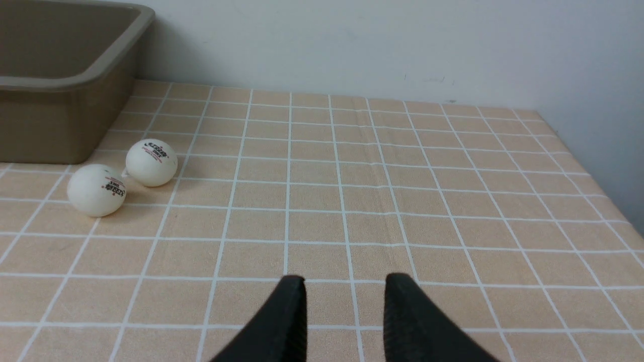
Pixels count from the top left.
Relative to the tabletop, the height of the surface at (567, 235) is 0.0 centimeters.
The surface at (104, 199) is 2.2 centimeters above the tabletop.
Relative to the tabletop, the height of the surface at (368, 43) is 6.7 centimeters.
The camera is 24.1 centimeters above the tabletop.
